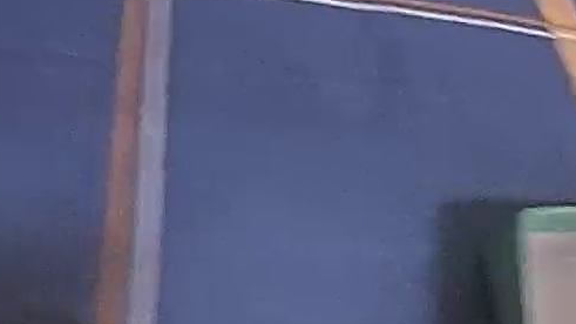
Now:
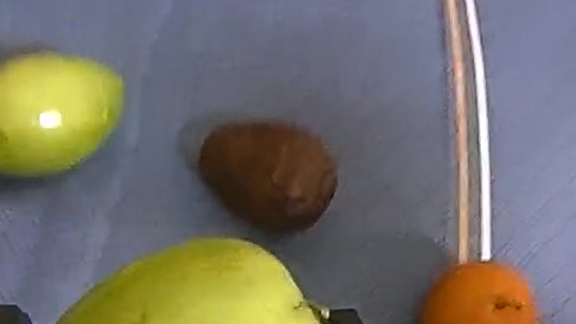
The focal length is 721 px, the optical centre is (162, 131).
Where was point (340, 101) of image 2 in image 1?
out of view
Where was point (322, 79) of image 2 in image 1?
out of view
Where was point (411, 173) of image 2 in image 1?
[49, 243]
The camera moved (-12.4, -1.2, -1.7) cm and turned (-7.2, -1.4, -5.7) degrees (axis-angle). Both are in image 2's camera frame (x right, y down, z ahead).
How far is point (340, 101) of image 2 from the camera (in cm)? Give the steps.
In image 1: out of view, so can't triangulate
Estimated depth ~ 26.2 cm
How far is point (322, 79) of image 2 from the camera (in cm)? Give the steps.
In image 1: out of view, so can't triangulate
Estimated depth ~ 26.6 cm
